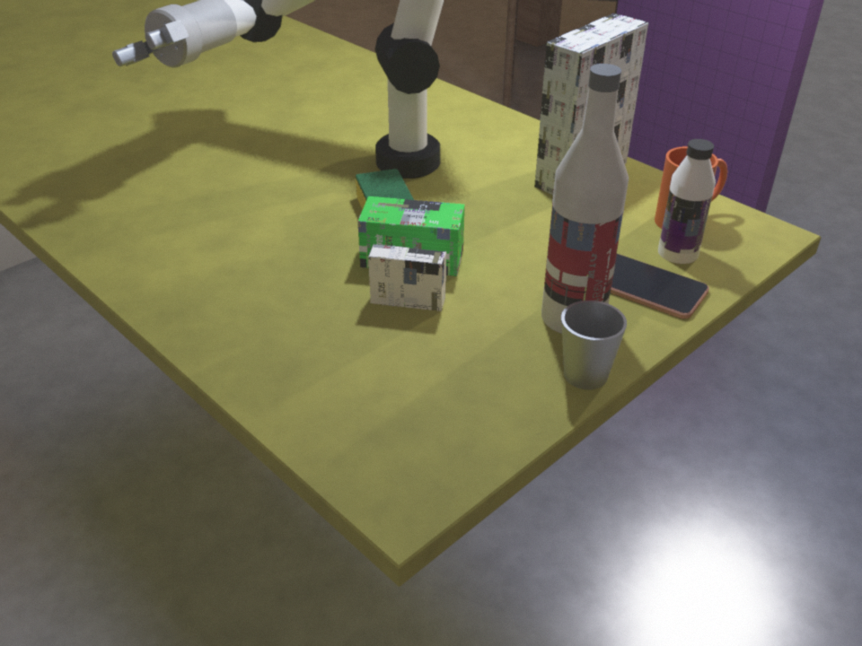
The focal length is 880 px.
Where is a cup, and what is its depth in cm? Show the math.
Location: (590, 353)
Endpoints: (593, 301), (593, 388)
Size in the image = 388 - 301 = 87 px
True size ≈ 9.3 cm
Distance from the camera = focal length · true size / size in the image = 880 · 9.3 / 87 = 94.1 cm
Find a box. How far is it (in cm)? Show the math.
Location: (412, 228)
Endpoints: (358, 231), (462, 240)
Size in the image = √((462 - 358)² + (240 - 231)²) = 104 px
True size ≈ 12.8 cm
Distance from the camera = focal length · true size / size in the image = 880 · 12.8 / 104 = 108.3 cm
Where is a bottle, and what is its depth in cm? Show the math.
Location: (586, 205)
Endpoints: (578, 300), (603, 64)
Size in the image = √((603 - 578)² + (300 - 64)²) = 237 px
True size ≈ 25.6 cm
Distance from the camera = focal length · true size / size in the image = 880 · 25.6 / 237 = 95.1 cm
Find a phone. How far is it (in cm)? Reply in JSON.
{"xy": [657, 287], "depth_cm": 106.6}
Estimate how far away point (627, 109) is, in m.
1.262
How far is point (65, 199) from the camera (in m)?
1.243
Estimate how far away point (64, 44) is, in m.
1.714
